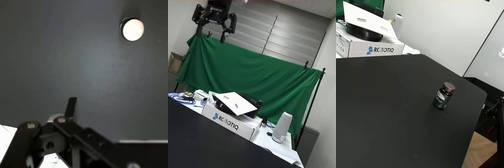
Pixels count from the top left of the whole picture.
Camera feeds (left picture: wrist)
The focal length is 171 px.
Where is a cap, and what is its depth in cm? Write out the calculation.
Pixel: (133, 30)
Endpoints: (131, 40), (132, 17)
Apparent span = √((132 − 131)² + (40 − 17)²) = 23 px
Real span ≈ 5.9 cm
Depth = focal length × real span / apparent span = 171 × 5.9 / 23 = 43.9 cm
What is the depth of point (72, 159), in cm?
10.3
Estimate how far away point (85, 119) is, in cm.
72.3
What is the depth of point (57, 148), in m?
0.116
